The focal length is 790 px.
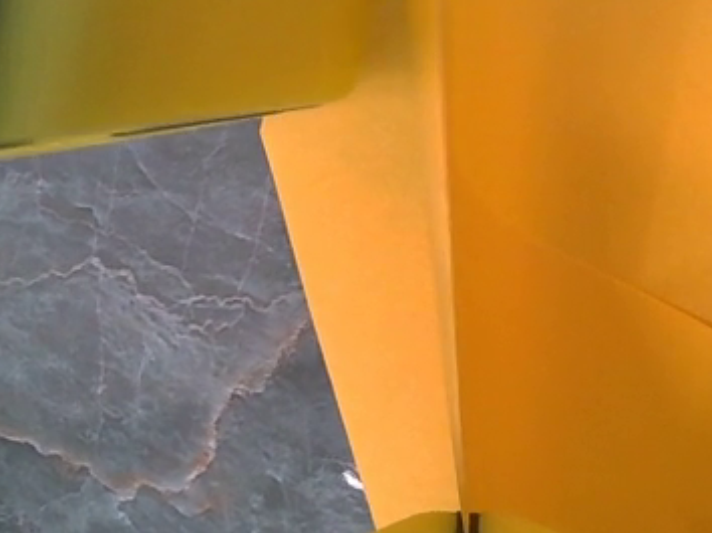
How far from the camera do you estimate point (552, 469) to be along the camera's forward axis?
0.10 metres

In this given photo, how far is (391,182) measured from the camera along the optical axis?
0.12 m

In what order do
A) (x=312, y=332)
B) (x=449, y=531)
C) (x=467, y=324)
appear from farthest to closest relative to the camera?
(x=312, y=332) > (x=467, y=324) > (x=449, y=531)

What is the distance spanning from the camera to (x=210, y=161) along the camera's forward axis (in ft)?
0.46

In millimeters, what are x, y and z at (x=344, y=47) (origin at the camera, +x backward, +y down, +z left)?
(-74, -20, 1)

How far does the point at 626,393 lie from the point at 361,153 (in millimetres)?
53

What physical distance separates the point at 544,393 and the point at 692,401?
0.061 ft

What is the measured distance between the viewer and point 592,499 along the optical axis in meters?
0.10

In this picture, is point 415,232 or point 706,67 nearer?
point 706,67

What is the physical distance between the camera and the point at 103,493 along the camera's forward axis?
0.490 ft

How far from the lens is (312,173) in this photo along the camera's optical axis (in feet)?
0.41

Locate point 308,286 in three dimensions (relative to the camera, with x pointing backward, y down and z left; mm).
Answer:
(-126, 3, 7)

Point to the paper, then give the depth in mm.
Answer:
(686, 143), 91 mm

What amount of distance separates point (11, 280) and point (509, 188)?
0.11 metres

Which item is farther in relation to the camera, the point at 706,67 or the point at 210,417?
the point at 210,417

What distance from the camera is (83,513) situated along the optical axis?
0.15 meters

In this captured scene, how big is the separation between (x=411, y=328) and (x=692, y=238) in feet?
0.14

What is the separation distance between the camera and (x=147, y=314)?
146 mm
